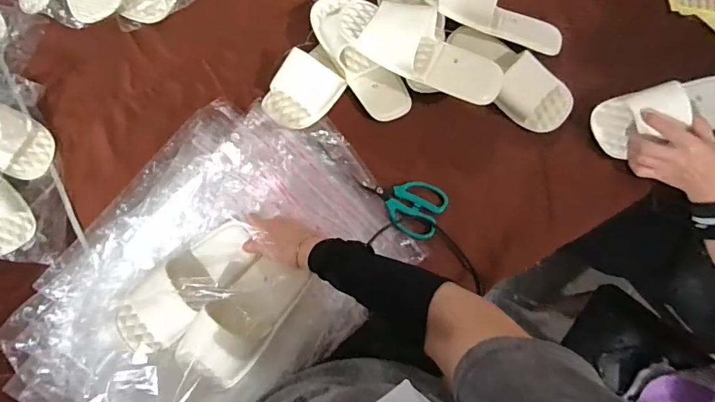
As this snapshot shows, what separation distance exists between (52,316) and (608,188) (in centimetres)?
82.7

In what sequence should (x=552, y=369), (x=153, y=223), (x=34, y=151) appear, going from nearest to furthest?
(x=552, y=369) → (x=153, y=223) → (x=34, y=151)

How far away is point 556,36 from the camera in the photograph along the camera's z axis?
0.769 meters

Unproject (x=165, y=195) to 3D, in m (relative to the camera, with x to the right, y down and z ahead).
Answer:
(-0.281, -0.007, 0.624)

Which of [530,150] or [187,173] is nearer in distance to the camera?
[187,173]

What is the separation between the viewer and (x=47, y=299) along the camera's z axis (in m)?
0.587

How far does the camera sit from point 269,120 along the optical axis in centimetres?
70.7

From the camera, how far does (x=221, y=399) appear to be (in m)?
0.577

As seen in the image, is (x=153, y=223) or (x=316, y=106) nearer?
(x=153, y=223)

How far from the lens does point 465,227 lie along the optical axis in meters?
0.701

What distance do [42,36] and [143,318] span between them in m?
0.560

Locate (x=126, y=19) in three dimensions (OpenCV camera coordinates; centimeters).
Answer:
(-40.7, -31.9, 75.8)

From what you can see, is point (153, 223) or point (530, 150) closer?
point (153, 223)

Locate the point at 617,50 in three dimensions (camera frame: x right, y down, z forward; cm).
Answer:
(46.3, -26.7, 82.2)

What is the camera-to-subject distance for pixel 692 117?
2.209 feet

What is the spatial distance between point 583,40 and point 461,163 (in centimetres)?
33.6

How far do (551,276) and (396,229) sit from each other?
1126mm

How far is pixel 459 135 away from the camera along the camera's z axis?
738 mm

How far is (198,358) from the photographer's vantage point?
1.805 ft

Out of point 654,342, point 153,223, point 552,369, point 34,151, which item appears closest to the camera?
point 552,369

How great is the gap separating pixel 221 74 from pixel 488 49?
0.463m

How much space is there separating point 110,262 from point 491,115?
0.639 metres

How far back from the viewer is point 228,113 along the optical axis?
0.672 metres
